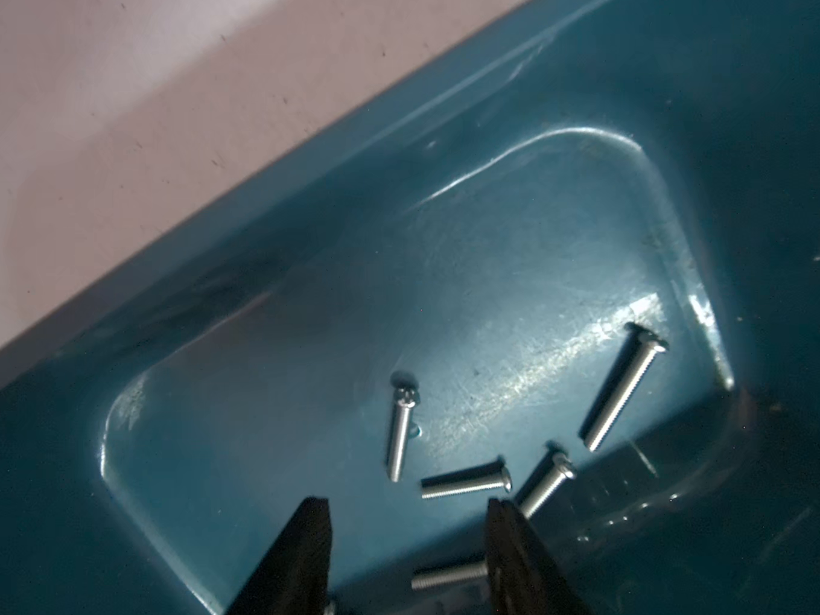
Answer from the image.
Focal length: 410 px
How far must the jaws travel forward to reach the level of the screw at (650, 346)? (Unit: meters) about 0.049 m
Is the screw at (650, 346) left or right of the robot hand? right
